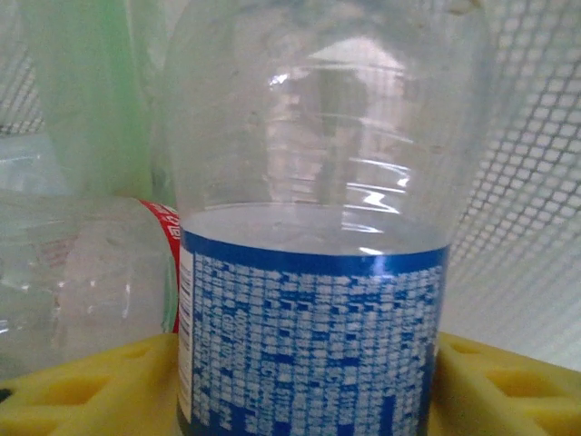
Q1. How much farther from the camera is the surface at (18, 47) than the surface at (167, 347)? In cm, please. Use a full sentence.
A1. The additional distance from the camera to the surface at (18, 47), beyond the surface at (167, 347), is 14.2 centimetres.

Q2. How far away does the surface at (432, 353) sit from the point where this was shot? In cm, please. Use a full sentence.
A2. Looking through the camera, the surface at (432, 353) is about 7.8 centimetres away.

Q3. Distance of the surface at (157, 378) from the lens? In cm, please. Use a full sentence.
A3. Judging by eye, the surface at (157, 378) is 8.1 centimetres from the camera.

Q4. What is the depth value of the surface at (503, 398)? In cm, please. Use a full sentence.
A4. The range from the camera to the surface at (503, 398) is 6.0 centimetres.

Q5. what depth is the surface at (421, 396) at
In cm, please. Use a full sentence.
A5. The distance from the camera to the surface at (421, 396) is 7.7 centimetres.

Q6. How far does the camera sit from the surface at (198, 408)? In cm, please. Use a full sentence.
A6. The depth of the surface at (198, 408) is 7.0 centimetres.

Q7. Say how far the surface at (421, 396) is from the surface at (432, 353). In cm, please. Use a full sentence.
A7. The distance of the surface at (421, 396) from the surface at (432, 353) is about 0.9 centimetres.

